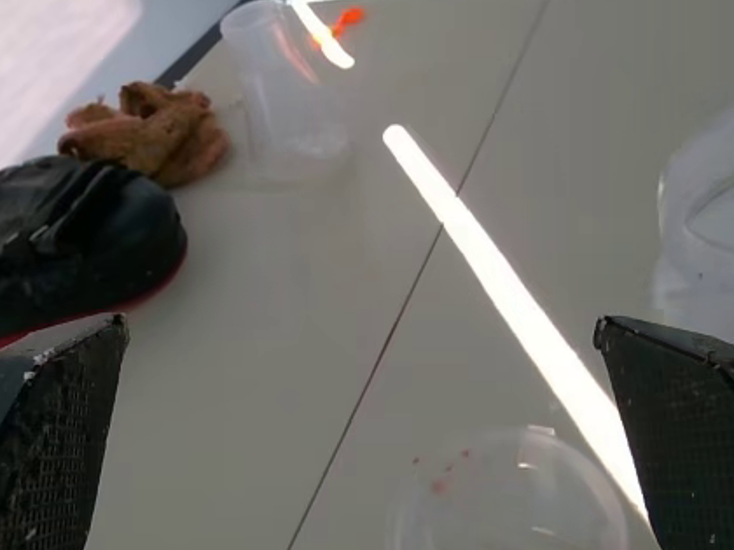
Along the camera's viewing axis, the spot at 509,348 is 0.39 metres out.
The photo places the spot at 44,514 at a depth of 0.07 metres.
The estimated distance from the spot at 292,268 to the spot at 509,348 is 0.17 metres.
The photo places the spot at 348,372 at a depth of 0.41 metres.
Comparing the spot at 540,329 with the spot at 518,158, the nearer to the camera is the spot at 540,329.
